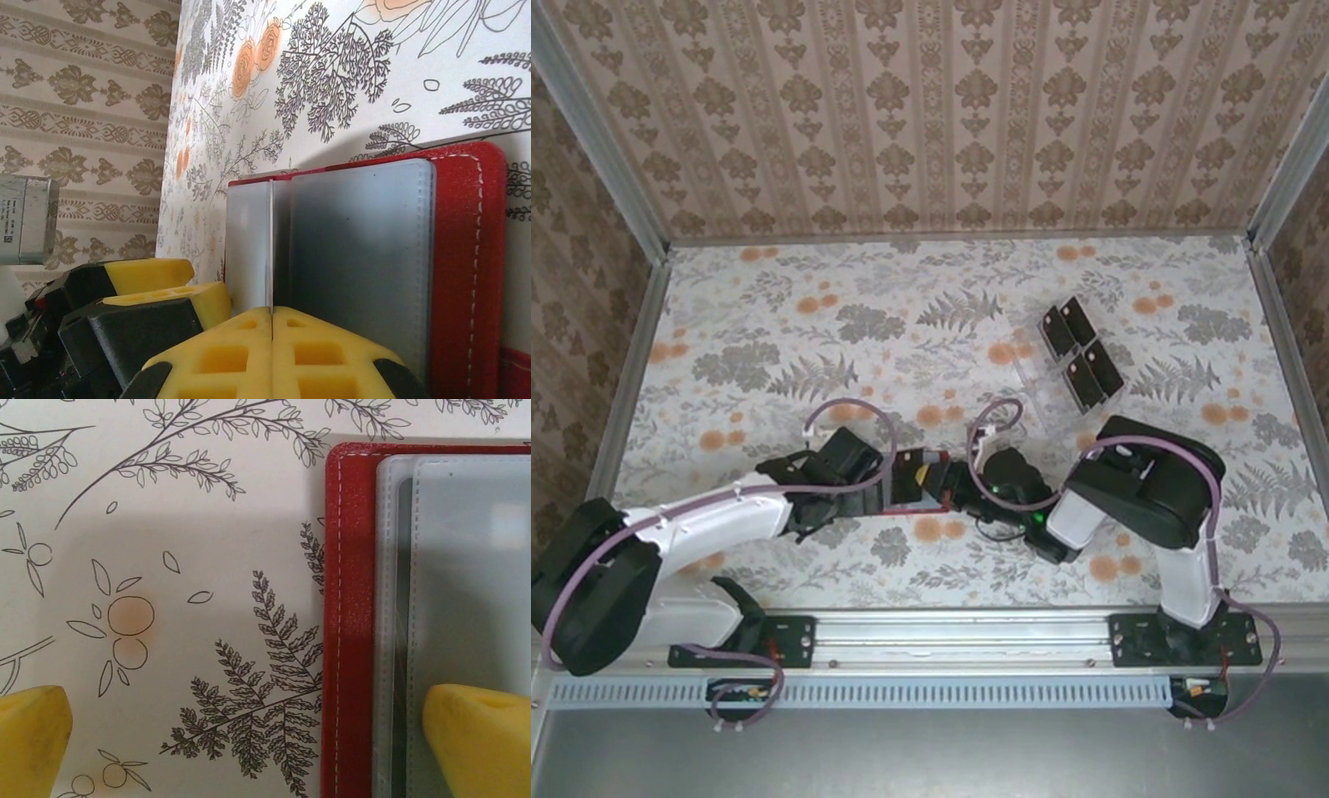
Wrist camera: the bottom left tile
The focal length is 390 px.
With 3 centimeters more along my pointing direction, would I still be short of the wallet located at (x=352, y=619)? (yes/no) no
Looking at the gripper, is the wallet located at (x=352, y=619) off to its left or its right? It's right for the wallet located at (x=352, y=619).
